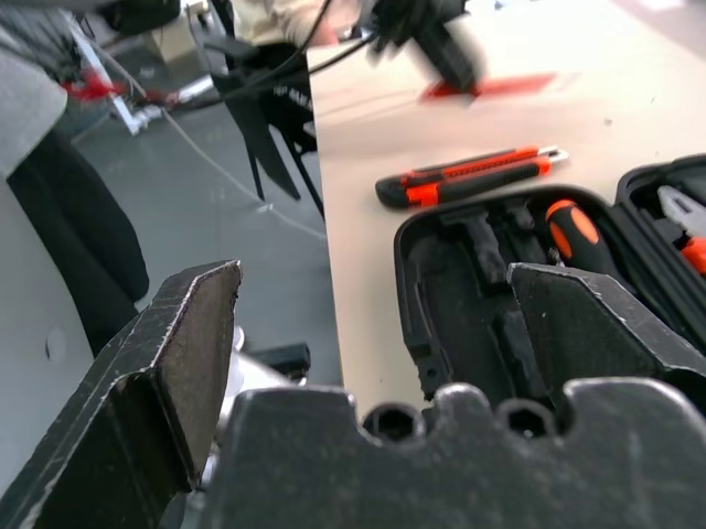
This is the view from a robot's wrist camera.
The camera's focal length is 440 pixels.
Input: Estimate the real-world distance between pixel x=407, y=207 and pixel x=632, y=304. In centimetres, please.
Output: Looks like 28.1 centimetres.
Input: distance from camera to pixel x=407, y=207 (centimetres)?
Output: 34.6 centimetres, roughly.
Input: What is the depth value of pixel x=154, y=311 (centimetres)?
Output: 6.8 centimetres or so.
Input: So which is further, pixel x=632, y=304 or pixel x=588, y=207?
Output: Pixel x=588, y=207 is farther.
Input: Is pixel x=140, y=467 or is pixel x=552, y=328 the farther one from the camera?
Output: My answer is pixel x=552, y=328.
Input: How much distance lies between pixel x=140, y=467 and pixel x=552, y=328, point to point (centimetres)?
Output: I'd say 7.4 centimetres.
